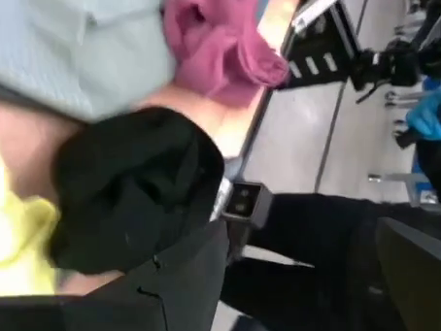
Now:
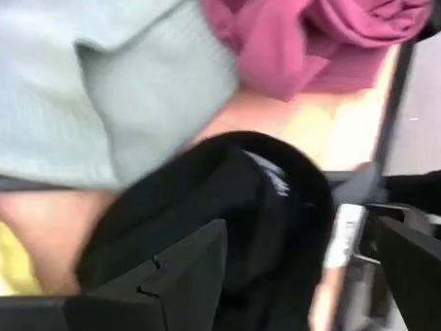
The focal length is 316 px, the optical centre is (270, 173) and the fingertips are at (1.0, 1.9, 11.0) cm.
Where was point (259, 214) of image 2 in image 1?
[184, 159]
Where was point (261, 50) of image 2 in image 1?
[201, 63]
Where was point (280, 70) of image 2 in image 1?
[209, 77]
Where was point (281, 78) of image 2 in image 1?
[208, 81]
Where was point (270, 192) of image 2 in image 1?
[192, 149]
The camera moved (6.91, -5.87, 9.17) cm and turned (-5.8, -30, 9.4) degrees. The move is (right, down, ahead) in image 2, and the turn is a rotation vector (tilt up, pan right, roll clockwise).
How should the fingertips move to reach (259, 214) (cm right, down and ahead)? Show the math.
Same point in image 1: (184, 159)
Lens distortion: small
With the camera's turn undone = (184, 159) rotated by (5.8, 30, -9.4) degrees = (349, 127)
Parallax in x = 349 - 259 = 90 px
Pixels from centre = 349 - 270 = 79 px
Depth = (focal length × move right - pixels from centre × move ahead) / parallax = (316 × 6.91 - 79 × 9.17) / 90 = (2183.56 - 724.43) / 90 = 1459.13 / 90 = 16.2 cm
Right of the camera = (x - centre x) × depth / focal length = (259 - 270) × 16.2 / 316 = -0.6 cm
Down from the camera = (y - centre y) × depth / focal length = (214 - 173) × 16.2 / 316 = 2.1 cm
From the fingertips = (right, down, depth) - fingertips = (-0.6, 2.1, 16.2) - (1.0, 1.9, 11.0) = (-1.6, 0.2, 5.2) cm
Between the fingers? no
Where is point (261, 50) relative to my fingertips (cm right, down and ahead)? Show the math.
Same point in image 1: (201, 63)
Lens distortion: small
With the camera's turn undone = (201, 63) rotated by (5.8, 30, -9.4) degrees = (349, 23)
Parallax in x = 349 - 261 = 88 px
Pixels from centre = 349 - 270 = 79 px
Depth = (focal length × move right - pixels from centre × move ahead) / parallax = (316 × 6.91 - 79 × 9.17) / 88 = (2183.56 - 724.43) / 88 = 1459.13 / 88 = 16.6 cm
Right of the camera = (x - centre x) × depth / focal length = (261 - 270) × 16.6 / 316 = -0.5 cm
Down from the camera = (y - centre y) × depth / focal length = (50 - 173) × 16.6 / 316 = -6.5 cm
From the fingertips = (right, down, depth) - fingertips = (-0.5, -6.5, 16.6) - (1.0, 1.9, 11.0) = (-1.5, -8.4, 5.6) cm
Between the fingers? no
